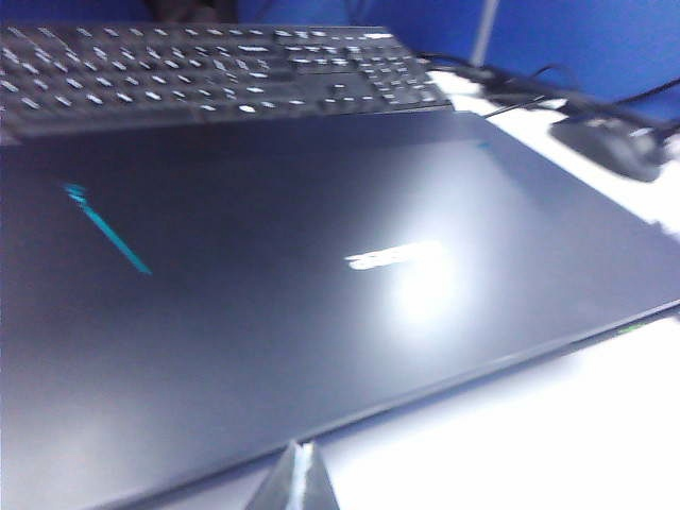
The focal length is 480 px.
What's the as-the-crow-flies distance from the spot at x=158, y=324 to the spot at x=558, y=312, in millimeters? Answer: The distance is about 167 mm.
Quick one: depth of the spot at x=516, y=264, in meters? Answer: The depth is 0.24 m.
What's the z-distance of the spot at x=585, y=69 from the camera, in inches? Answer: The spot at x=585, y=69 sits about 27 in away.
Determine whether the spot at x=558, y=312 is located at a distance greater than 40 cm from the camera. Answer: No
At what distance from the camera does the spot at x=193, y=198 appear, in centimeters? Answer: About 25 cm from the camera.
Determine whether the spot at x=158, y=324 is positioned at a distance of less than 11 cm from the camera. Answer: No
